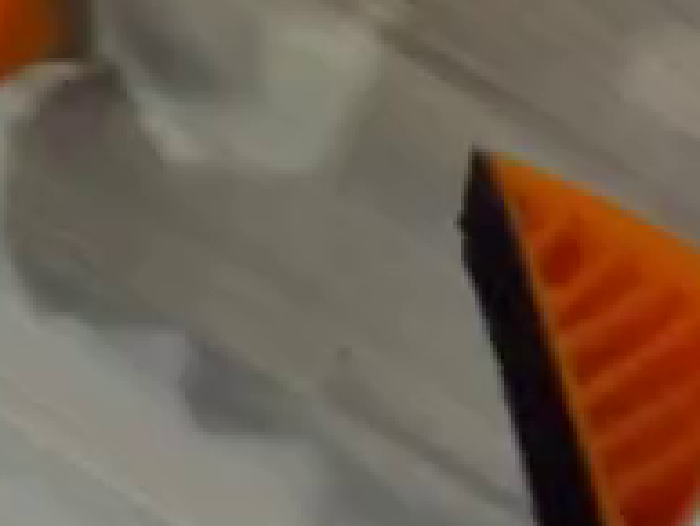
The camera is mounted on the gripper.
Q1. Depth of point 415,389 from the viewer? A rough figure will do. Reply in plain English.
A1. 372 millimetres.

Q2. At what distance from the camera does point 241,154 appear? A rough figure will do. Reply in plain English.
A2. I'd say 355 millimetres.

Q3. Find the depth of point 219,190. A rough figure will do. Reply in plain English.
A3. Approximately 357 millimetres.

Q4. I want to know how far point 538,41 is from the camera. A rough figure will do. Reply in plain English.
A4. Its depth is about 351 millimetres.

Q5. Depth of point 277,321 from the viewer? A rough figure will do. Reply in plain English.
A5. Maybe 366 millimetres.

